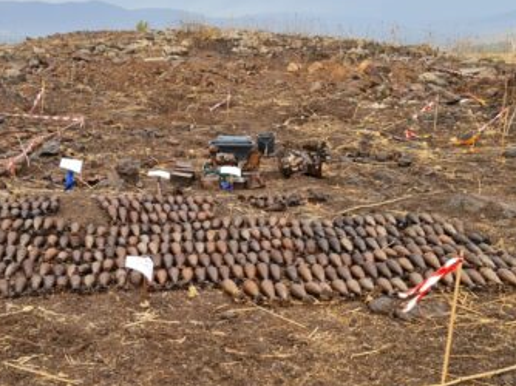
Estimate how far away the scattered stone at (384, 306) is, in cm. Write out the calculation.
Edges: (367, 302), (398, 307)
Actual size: about 25.4 cm
Size in the image = sqrt((398 - 367)^2 + (307 - 302)^2) = 31 px
Focal length: about 630 px
Distance = focal length * actual size / size in the image = 630 * 25.4 / 31 = 516.2 cm
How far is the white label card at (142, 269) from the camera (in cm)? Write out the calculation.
Edges: (125, 258), (154, 276)
Actual size: about 28.5 cm
Size in the image = sqrt((154 - 125)^2 + (276 - 258)^2) = 34 px
Distance = focal length * actual size / size in the image = 630 * 28.5 / 34 = 528.1 cm
